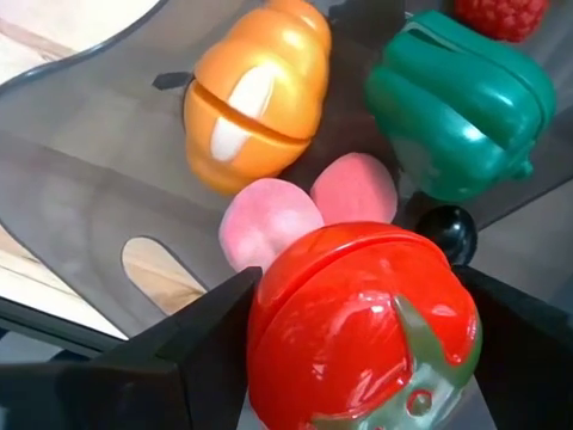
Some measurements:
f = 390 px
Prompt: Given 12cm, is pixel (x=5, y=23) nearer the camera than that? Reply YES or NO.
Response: NO

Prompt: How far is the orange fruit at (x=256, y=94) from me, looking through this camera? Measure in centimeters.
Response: Around 11.6cm

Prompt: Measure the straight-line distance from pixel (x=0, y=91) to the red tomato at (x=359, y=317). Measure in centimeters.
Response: Around 17.6cm

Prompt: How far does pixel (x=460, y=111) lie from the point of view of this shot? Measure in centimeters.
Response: Around 9.9cm

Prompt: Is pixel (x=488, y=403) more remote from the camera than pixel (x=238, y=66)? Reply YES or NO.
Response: NO

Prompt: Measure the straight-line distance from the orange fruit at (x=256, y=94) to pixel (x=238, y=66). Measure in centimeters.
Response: Around 1.0cm

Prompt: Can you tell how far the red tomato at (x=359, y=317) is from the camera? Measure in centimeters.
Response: Around 7.3cm

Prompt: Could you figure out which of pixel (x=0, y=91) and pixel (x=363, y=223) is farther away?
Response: Pixel (x=0, y=91)

